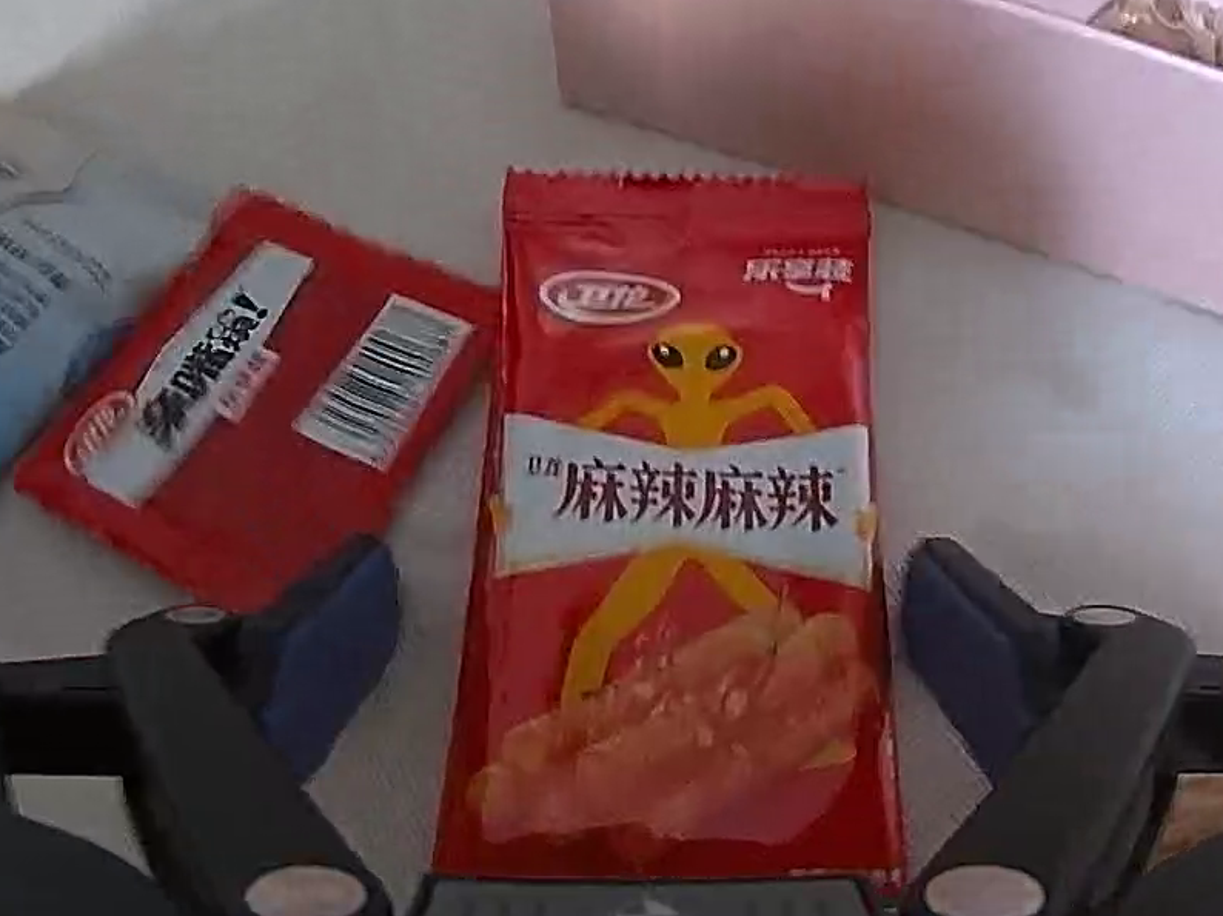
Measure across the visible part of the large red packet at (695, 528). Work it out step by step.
Real span ~ 5.3 cm
Opposite edges: (481, 524), (874, 533)
Span in the image = sqrt((874 - 481)**2 + (533 - 524)**2) = 393 px
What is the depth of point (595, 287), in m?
0.177
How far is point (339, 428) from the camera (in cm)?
17.5
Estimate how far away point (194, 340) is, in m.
0.184
